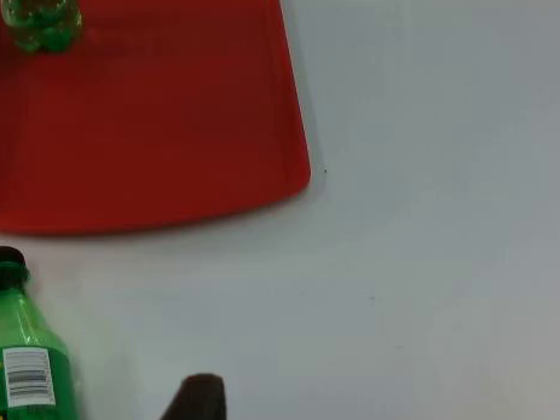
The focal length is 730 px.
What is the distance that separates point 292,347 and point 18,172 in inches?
9.82

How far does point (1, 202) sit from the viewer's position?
52.1 cm

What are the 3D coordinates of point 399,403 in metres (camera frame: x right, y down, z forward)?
(0.067, 0.109, 0.415)

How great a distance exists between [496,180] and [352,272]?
13.0 centimetres

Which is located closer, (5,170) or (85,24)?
(5,170)

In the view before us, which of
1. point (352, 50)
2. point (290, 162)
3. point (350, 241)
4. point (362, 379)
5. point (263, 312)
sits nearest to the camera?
point (362, 379)

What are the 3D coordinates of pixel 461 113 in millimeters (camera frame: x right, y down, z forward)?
(138, -74, 571)

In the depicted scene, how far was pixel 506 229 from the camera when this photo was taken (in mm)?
495

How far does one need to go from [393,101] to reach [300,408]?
27.0 cm

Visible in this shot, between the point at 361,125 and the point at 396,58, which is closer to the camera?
the point at 361,125

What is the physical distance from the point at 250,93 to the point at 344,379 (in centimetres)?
25.9

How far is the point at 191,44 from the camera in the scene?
635 mm

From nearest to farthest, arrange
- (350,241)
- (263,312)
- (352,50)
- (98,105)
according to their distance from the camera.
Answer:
(263,312)
(350,241)
(98,105)
(352,50)

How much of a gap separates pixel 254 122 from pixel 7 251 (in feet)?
0.69

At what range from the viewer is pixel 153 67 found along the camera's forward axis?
616 mm

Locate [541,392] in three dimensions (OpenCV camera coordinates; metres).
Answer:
(0.145, 0.102, 0.418)

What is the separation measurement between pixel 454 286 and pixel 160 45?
0.33m

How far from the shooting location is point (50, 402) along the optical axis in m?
0.37

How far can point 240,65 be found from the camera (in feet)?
2.01

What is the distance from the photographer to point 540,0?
66.3cm

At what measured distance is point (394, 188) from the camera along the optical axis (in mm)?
522

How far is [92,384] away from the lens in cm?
42.7

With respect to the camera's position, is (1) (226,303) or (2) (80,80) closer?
(1) (226,303)
